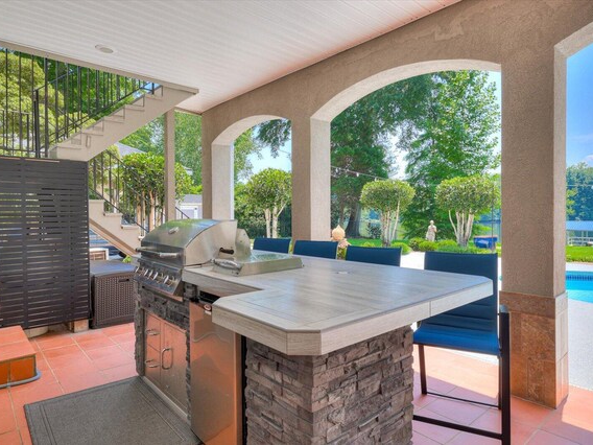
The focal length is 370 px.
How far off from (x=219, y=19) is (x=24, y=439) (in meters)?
3.60

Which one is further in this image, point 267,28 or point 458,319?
point 267,28

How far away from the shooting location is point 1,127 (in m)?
8.30

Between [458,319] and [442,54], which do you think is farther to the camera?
[442,54]

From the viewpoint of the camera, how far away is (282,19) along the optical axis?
3.52 meters

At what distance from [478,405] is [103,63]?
17.7 ft

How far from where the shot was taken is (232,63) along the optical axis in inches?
181

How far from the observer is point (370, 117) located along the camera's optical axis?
15103 mm

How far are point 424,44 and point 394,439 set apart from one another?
3.32 metres

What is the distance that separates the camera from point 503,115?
2.86 meters

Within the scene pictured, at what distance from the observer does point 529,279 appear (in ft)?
8.89

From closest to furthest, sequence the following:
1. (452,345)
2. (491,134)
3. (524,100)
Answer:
(452,345) → (524,100) → (491,134)

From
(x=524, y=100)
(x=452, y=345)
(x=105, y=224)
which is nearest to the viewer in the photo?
(x=452, y=345)

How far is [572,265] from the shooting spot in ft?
30.5

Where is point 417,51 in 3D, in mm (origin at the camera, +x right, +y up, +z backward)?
(1165, 1646, -3523)

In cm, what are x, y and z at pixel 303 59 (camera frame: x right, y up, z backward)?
(9, 197, -443)

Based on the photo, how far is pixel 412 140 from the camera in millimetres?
14648

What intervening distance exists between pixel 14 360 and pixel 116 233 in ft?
8.93

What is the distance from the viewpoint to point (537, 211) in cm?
266

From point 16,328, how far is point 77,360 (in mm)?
760

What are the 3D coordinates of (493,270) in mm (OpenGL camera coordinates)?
(1288, -310, -2378)

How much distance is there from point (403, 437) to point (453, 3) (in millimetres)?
3375

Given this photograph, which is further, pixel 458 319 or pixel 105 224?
pixel 105 224
